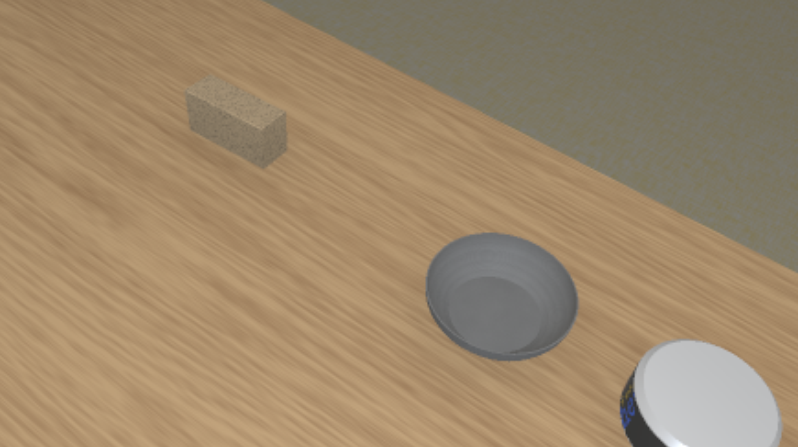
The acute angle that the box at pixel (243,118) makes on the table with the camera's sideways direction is 33 deg.
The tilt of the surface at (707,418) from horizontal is 0 deg.
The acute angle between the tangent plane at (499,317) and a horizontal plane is 0 deg.
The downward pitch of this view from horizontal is 46 deg.
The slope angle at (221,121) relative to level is 89 deg.
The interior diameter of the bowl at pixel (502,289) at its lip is 10 cm.
